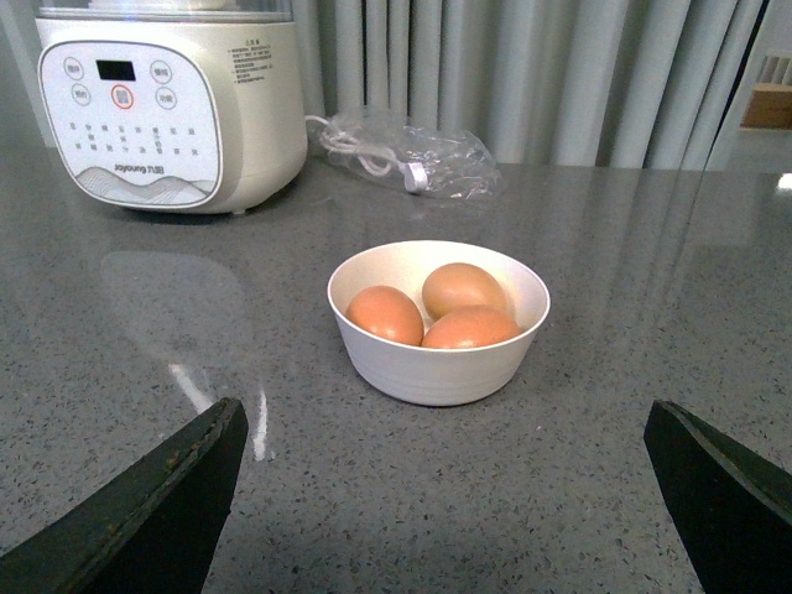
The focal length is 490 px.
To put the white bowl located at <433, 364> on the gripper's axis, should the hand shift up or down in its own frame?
down
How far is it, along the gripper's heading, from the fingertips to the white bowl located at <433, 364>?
10.3 cm
